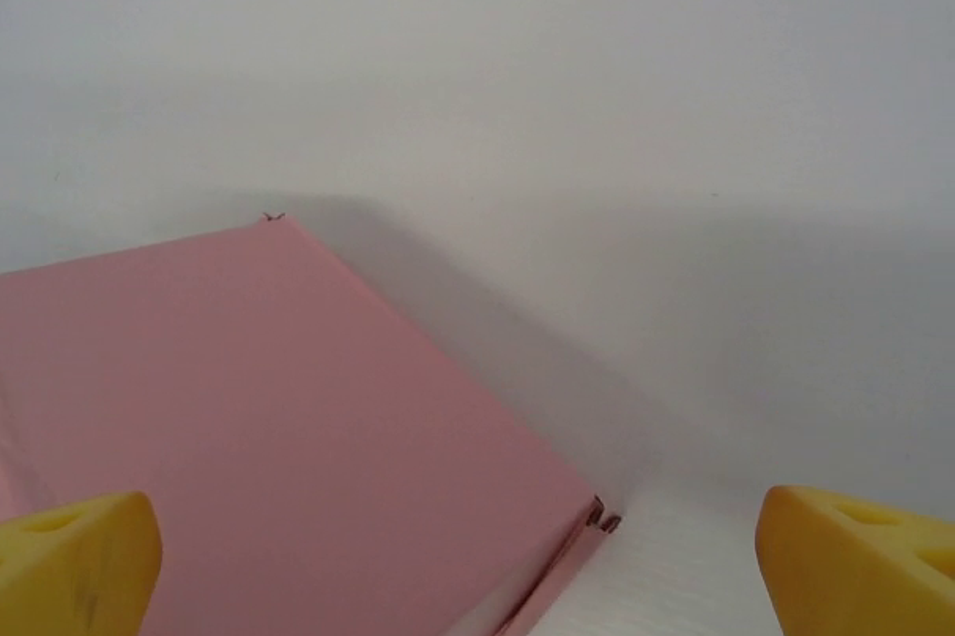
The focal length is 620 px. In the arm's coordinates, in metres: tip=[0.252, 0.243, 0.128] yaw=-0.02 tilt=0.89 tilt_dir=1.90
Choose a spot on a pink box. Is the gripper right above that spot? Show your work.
Pink box: pixel (361, 512)
Spot straight below the gripper: (584, 519)
Gap right in the picture ≈ -0.045 m
Gap up in the picture ≈ 0.002 m
Picture right, in the arm's axes = (cos(yaw), sin(yaw)) = (cos(-0.02), sin(-0.02)) = (1.000, -0.020)
Picture up, in the arm's axes = (-sin(yaw), cos(yaw)) = (0.020, 1.000)
Move = gap right × picture right + gap up × picture up = -0.045 × (1.000, -0.020) + 0.002 × (0.020, 1.000) = (-0.045, 0.003) m
New position = tip + move = (0.252, 0.243) + (-0.045, 0.003) = (0.207, 0.246) m
Length of the move = √((-0.045)² + 0.003²) = 0.045 m
Lined up (within 0.02 m)? 0.045 ≥ 0.02, so no
